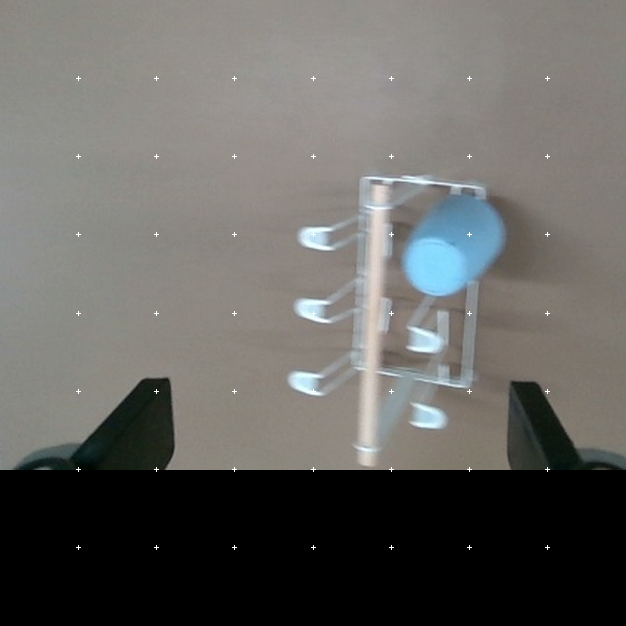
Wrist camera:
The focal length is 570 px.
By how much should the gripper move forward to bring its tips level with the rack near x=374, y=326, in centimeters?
about 31.7 centimetres

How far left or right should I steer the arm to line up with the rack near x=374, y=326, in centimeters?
0.9 centimetres to the right

